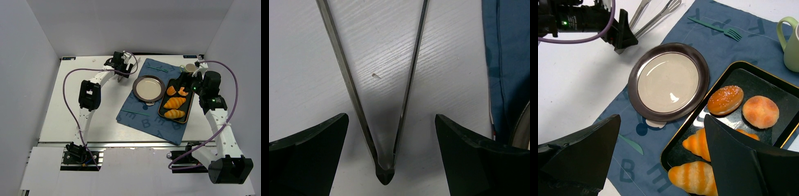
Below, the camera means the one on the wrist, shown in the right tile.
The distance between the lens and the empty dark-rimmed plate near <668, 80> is 438 mm.
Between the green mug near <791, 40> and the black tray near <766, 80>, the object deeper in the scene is the black tray.
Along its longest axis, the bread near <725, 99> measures 84 mm.
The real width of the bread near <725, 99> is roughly 58 mm.
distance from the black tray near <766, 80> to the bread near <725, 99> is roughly 120 mm
